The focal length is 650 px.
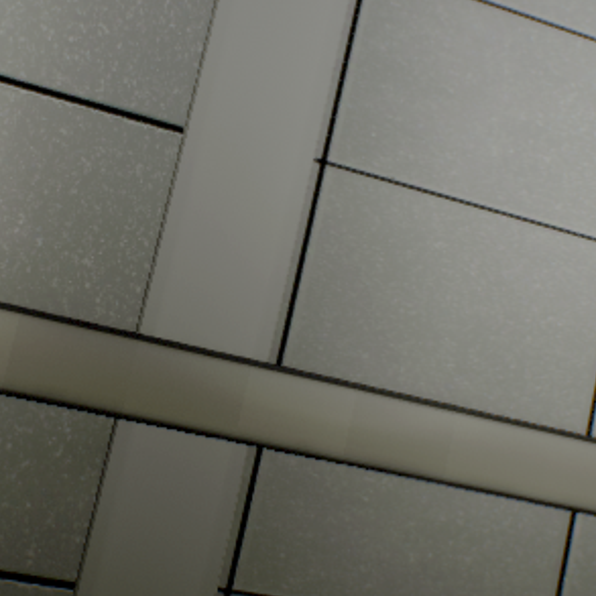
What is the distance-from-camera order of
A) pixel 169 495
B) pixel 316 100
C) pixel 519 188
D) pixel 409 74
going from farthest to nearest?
pixel 519 188 > pixel 409 74 > pixel 316 100 > pixel 169 495

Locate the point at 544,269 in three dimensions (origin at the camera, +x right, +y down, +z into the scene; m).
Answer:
(0.57, -0.08, 1.74)

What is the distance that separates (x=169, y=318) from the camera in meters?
1.37

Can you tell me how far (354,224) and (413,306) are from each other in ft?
0.78

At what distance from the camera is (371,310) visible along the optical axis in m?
1.57

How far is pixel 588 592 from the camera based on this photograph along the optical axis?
1811mm

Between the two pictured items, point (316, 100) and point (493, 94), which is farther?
point (493, 94)

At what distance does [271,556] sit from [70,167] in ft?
3.16

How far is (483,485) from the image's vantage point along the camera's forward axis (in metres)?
1.64

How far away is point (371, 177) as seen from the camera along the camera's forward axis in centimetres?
156

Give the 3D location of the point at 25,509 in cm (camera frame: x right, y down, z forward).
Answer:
(-57, 44, 130)

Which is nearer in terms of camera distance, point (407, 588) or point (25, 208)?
point (25, 208)

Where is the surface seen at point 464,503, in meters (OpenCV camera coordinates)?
(0.37, 0.48, 1.68)

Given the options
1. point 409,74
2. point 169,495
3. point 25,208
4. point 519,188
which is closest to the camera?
point 25,208

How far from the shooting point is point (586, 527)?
180cm

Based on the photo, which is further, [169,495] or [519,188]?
[519,188]

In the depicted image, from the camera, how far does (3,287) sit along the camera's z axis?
1265 millimetres

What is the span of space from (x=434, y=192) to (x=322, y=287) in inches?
14.2

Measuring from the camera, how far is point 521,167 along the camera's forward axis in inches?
67.2

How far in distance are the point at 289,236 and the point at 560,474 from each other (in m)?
0.86

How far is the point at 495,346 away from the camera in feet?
5.56

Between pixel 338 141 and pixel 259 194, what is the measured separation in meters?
0.24

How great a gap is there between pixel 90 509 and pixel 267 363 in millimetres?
489
